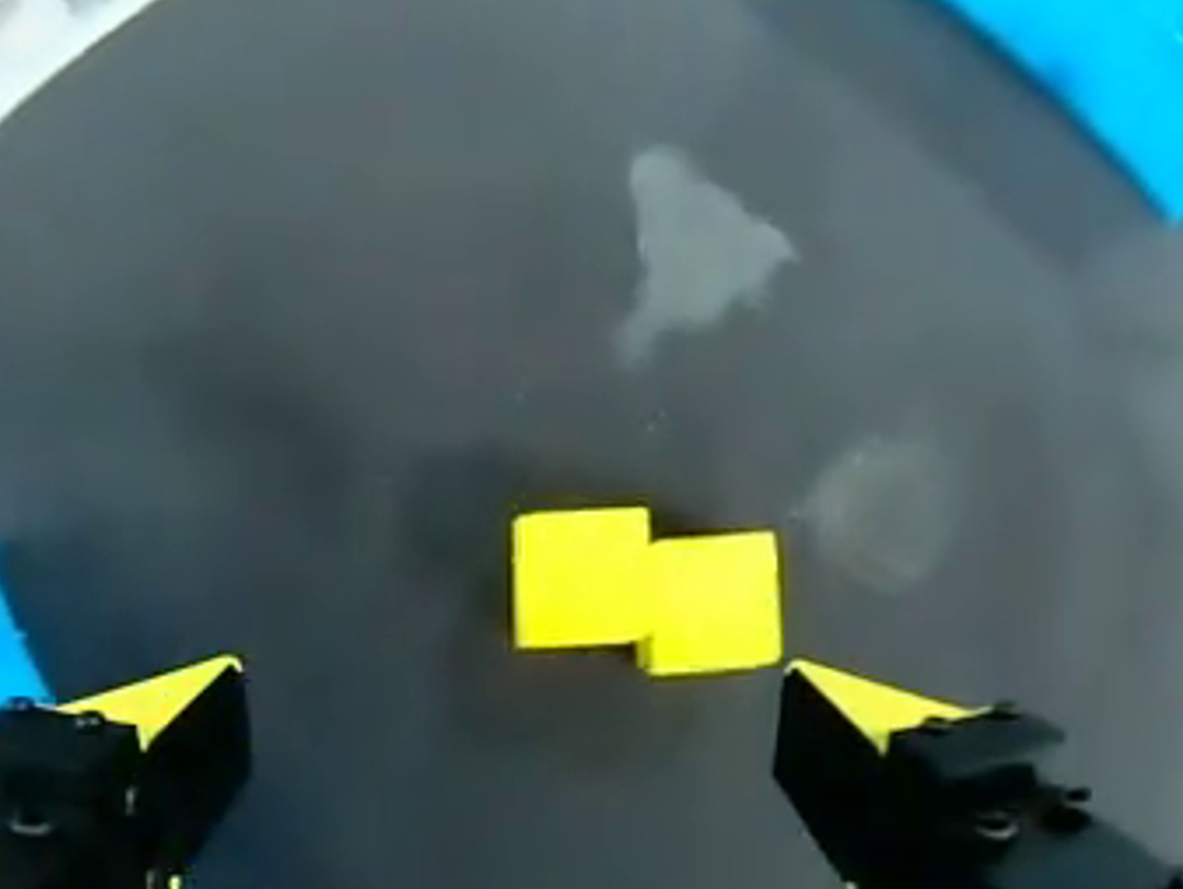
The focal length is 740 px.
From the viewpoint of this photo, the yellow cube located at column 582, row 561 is 16.6 cm away.
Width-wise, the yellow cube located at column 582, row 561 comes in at 3.0 cm.
